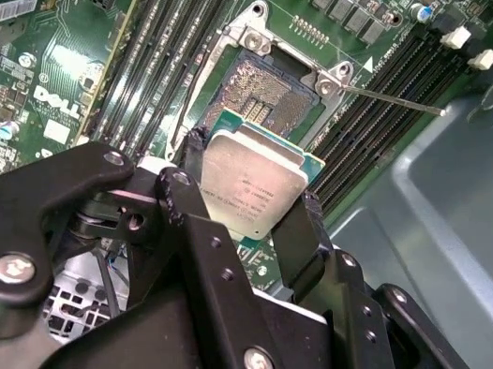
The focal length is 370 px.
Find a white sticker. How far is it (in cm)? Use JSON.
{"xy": [55, 131], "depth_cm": 22.0}
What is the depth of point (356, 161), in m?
0.226
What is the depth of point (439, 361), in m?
0.093
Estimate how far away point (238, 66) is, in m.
0.195
